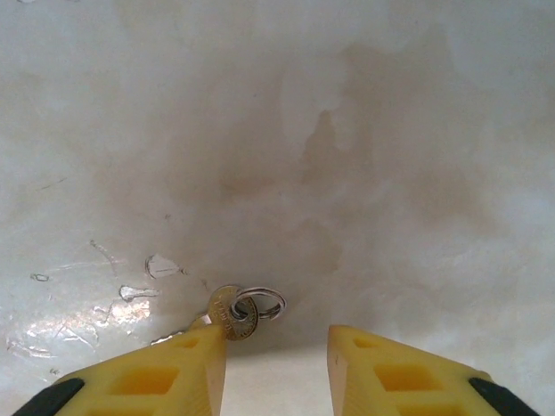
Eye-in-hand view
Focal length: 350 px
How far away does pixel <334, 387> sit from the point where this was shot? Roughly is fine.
9 cm.
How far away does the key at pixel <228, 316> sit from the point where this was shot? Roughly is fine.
10 cm.
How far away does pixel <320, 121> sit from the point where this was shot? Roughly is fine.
9 cm.
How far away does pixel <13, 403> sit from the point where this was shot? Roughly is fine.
10 cm.
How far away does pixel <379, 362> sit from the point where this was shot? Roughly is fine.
7 cm.
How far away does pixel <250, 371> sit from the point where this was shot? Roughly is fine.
11 cm.
